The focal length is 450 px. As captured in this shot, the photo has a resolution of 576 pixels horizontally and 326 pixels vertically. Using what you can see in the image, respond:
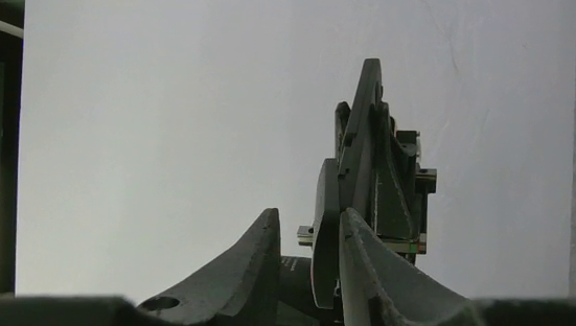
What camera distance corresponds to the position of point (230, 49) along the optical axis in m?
0.761

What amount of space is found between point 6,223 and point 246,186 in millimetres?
1910

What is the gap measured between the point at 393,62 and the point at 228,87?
0.272 m

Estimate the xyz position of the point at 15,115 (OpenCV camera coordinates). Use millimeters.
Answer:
(-1284, -224, 2201)

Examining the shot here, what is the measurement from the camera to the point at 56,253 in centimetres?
84.6

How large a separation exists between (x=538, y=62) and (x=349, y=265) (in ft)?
2.134

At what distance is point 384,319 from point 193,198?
73.4cm

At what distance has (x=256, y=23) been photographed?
2.458 feet

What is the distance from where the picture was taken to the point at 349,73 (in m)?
0.708

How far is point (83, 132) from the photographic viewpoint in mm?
833

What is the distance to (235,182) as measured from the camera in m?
0.756

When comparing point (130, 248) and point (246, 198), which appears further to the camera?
point (130, 248)

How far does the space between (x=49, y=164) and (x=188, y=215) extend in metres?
0.291

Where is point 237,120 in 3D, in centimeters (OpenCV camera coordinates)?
(-8.2, -7.0, 75.6)

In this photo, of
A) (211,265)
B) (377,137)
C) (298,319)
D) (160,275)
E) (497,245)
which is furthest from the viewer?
(160,275)

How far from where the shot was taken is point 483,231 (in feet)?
2.132

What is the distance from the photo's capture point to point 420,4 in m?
0.680

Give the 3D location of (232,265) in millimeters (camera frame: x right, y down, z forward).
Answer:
(-11, 22, 95)

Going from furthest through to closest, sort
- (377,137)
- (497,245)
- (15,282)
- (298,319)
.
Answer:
1. (15,282)
2. (497,245)
3. (298,319)
4. (377,137)

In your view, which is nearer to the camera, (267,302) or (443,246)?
(267,302)

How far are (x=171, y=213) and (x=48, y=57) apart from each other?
1.235 feet

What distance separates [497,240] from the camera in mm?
644

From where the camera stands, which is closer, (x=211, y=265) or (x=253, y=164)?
(x=211, y=265)
